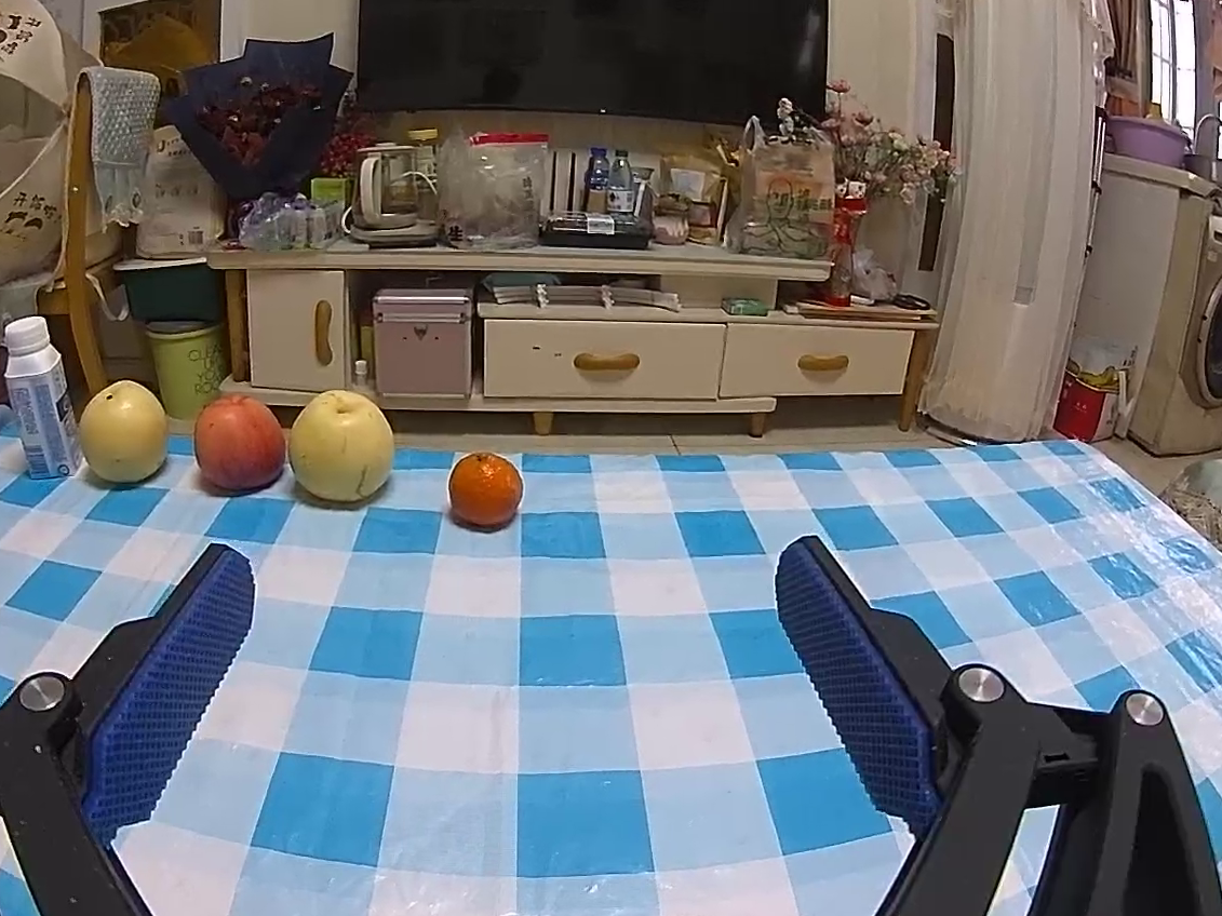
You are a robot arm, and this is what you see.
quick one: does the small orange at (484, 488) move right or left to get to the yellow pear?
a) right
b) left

b)

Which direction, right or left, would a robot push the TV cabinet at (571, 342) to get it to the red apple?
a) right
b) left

b)

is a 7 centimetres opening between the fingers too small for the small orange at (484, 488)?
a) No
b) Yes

a)

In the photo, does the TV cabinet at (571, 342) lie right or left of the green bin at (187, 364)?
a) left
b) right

b)

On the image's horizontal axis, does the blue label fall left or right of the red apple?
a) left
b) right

a)

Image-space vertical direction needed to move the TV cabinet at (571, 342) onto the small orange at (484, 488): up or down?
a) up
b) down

b)

